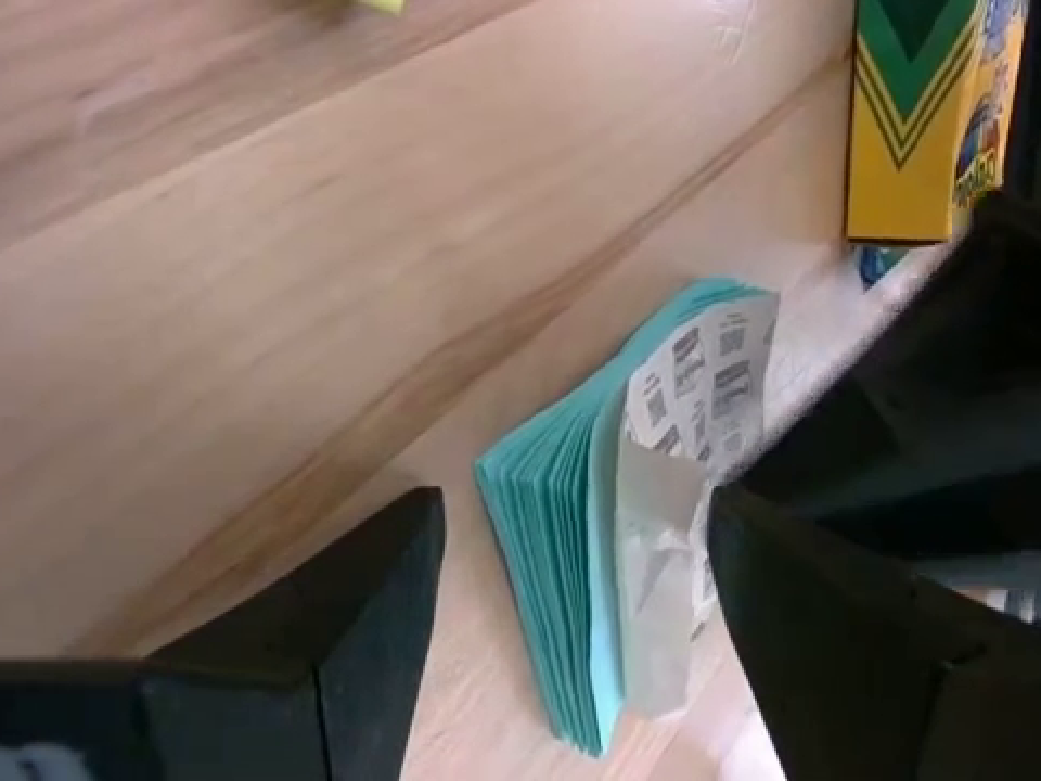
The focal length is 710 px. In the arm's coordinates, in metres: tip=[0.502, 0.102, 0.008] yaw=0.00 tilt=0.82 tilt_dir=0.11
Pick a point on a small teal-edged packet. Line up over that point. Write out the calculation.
Small teal-edged packet: pixel (599, 575)
Where the gripper would land: (543, 503)
Offset right in the image ≈ 0.011 m
Offset up in the image ≈ -0.016 m
Image right, in the arm's axes = (cos(yaw), sin(yaw)) = (cos(0.00), sin(0.00)) = (1.000, 0.000)
Image up, in the arm's axes = (-sin(yaw), cos(yaw)) = (0.000, 1.000)
Move = offset right × image right + offset up × image up = 0.011 × (1.000, 0.000) + (-0.016) × (0.000, 1.000) = (0.011, -0.016) m
Goal = tip + move = (0.502, 0.102) + (0.011, -0.016) = (0.513, 0.086) m
Length of the move = √(0.011² + (-0.016)²) = 0.019 m
Lined up before the move (within 0.02 m)? 0.019 < 0.02, so yes
